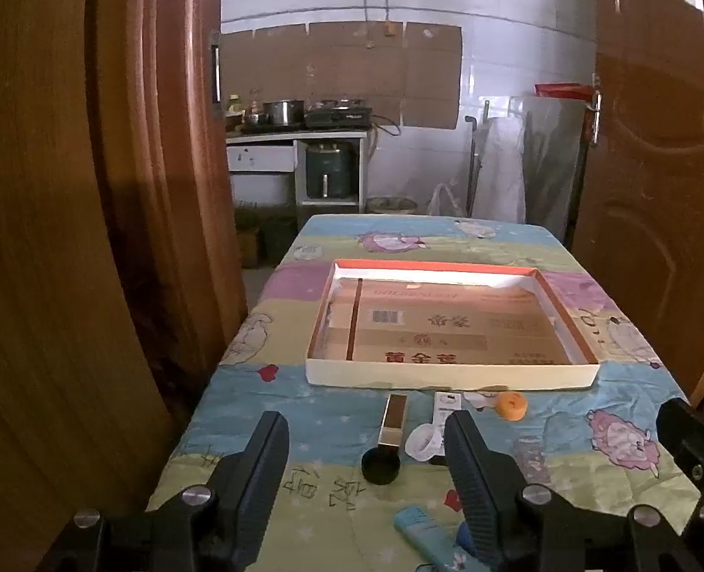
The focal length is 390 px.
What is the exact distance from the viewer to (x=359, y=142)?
1783 millimetres

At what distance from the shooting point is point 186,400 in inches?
13.97

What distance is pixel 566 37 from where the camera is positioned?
1.77 meters

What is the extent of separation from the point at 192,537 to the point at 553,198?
1.84 metres

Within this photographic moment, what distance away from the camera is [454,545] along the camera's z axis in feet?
0.69

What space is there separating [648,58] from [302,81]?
1.89m

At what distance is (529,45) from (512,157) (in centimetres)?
106.1

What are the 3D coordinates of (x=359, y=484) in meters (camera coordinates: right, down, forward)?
(0.005, 0.150, 0.268)

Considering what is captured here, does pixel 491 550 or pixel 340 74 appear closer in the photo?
pixel 491 550

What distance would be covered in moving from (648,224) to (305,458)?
0.95 meters

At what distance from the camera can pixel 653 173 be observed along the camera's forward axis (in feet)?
2.35

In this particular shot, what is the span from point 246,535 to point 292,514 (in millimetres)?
208

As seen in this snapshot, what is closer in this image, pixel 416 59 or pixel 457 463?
pixel 457 463

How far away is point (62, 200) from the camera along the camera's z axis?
0.19m

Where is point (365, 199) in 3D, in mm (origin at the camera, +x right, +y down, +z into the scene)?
(66, -452, 1986)

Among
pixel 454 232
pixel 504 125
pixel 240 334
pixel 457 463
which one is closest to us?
pixel 457 463

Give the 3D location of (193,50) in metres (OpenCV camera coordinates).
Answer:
(-0.151, -0.227, 0.297)

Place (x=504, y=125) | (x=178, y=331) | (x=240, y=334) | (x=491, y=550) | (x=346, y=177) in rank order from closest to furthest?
(x=491, y=550)
(x=178, y=331)
(x=240, y=334)
(x=504, y=125)
(x=346, y=177)

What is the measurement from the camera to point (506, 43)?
1.86 metres

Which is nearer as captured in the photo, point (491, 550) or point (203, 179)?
point (491, 550)

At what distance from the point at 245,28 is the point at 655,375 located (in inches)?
101.01

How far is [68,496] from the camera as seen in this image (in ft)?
0.58

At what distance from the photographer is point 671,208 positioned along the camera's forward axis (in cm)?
64.8
